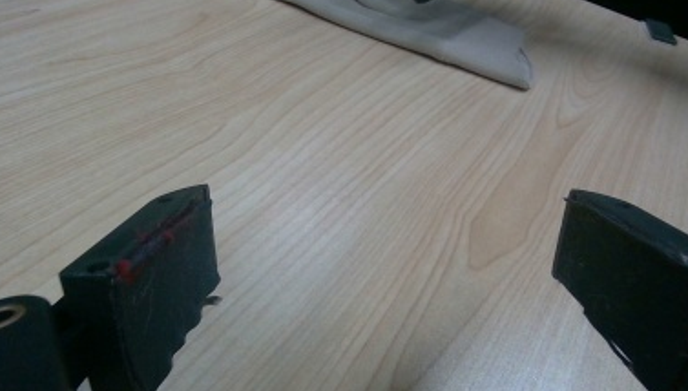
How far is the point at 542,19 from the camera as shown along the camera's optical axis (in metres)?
0.34

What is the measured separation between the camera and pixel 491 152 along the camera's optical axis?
8.17 inches

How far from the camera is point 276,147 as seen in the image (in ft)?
0.61

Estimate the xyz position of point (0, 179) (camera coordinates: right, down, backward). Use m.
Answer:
(-0.133, -0.006, -0.154)

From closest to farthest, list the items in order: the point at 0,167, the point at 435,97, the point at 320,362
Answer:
the point at 320,362 < the point at 0,167 < the point at 435,97

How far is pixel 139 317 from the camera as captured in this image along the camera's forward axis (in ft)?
0.21

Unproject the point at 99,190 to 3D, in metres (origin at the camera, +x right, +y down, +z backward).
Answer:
(-0.096, -0.002, -0.157)

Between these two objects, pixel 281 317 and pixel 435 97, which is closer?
pixel 281 317

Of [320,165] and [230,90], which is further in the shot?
[230,90]

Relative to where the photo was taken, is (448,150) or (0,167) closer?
(0,167)

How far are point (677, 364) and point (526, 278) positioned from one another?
96 mm

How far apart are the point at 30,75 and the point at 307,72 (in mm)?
140

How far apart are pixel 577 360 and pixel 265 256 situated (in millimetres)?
117

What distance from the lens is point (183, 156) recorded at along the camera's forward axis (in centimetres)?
17.5

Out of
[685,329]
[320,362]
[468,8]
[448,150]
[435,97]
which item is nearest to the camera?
[685,329]

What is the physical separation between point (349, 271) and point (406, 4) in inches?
8.63

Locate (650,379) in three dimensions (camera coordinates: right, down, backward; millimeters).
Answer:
(53, 32, -68)

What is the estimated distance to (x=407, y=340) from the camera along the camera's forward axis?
133 mm

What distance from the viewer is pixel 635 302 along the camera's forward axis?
71mm

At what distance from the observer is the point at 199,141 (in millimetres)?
182

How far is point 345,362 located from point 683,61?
38.2 cm

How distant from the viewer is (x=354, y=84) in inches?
9.09

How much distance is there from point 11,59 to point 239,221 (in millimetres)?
159
